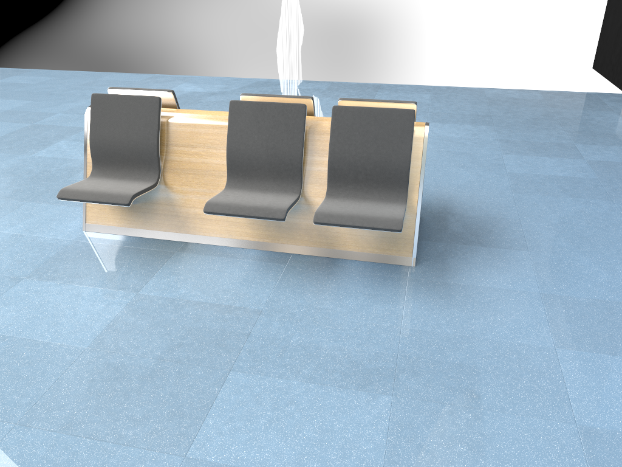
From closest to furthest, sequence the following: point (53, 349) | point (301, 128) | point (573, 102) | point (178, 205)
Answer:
1. point (53, 349)
2. point (301, 128)
3. point (178, 205)
4. point (573, 102)

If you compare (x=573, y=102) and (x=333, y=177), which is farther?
(x=573, y=102)

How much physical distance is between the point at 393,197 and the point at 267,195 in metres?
0.77

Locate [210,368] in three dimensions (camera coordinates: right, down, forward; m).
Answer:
(-0.46, 0.62, 2.48)

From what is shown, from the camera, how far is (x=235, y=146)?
133 inches

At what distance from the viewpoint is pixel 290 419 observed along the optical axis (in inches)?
86.8

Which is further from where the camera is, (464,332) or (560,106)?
(560,106)

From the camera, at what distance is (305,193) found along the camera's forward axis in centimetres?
339

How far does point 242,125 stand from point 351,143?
0.69 metres

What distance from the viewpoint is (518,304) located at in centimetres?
293

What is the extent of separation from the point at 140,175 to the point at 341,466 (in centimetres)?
235

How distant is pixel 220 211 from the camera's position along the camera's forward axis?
3.10 metres

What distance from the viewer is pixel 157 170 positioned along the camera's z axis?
3.54 metres

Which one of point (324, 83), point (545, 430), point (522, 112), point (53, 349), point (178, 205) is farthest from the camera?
point (324, 83)

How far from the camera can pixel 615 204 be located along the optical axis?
4115 mm

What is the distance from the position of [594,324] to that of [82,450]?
8.08 feet

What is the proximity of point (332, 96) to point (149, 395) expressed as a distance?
18.8 feet

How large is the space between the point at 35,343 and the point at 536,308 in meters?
2.58

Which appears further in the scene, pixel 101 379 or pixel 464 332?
pixel 464 332

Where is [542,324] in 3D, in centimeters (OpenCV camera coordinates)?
(119, 47, 277)

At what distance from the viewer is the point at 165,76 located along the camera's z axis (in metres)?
8.68

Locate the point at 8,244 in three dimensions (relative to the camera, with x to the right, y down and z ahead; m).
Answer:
(-2.01, 0.07, 3.58)

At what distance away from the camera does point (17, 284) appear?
313 centimetres
